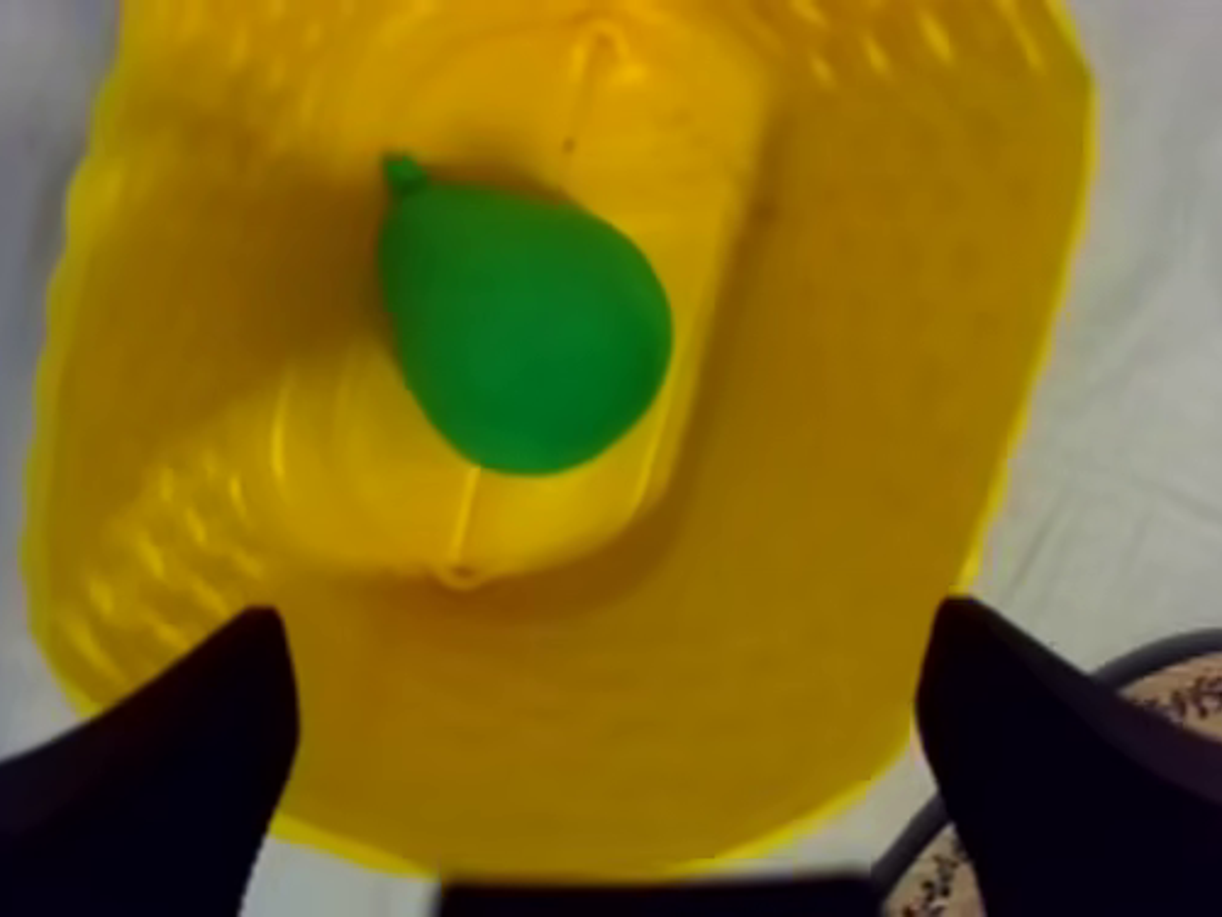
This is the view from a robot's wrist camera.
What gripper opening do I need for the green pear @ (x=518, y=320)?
7.2cm
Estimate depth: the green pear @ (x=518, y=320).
20.5cm
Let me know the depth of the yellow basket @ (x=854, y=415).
22.9cm
